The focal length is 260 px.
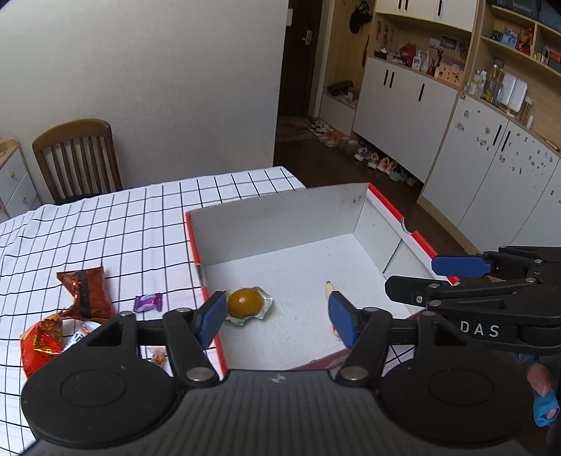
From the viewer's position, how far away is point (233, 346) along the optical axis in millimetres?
280

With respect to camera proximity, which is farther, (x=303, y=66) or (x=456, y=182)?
(x=303, y=66)

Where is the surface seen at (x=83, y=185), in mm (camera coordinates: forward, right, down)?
(921, -862, -215)

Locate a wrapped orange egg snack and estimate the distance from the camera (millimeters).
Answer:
[245,301], 295 millimeters

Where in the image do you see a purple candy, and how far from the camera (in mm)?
(148, 302), 304 mm

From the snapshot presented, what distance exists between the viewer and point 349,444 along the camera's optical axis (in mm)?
38

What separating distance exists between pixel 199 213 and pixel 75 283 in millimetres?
189

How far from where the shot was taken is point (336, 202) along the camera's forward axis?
37.6 centimetres

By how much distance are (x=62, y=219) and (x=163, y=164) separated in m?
0.758

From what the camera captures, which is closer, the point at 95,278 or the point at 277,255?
the point at 95,278

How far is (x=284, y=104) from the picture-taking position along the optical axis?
2639mm

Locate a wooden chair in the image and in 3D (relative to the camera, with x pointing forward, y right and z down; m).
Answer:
(75,157), at (0.836, -0.856, -0.324)

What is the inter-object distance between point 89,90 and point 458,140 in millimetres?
2003

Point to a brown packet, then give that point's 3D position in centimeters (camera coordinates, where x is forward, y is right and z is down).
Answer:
(86, 289), at (26.0, -24.0, 6.9)

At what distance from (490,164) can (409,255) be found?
1456 millimetres

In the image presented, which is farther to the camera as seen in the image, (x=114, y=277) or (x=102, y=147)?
(x=102, y=147)

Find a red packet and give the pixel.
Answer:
(40, 345)

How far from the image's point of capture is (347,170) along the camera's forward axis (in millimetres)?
2076

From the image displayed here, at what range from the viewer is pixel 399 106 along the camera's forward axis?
169.5 centimetres

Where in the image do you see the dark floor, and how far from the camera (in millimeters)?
(345, 166), 2125 millimeters

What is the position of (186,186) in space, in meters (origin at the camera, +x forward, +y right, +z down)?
(0.501, -0.184, -0.097)

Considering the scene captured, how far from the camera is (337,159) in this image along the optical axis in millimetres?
2197

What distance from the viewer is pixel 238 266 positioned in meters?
0.367
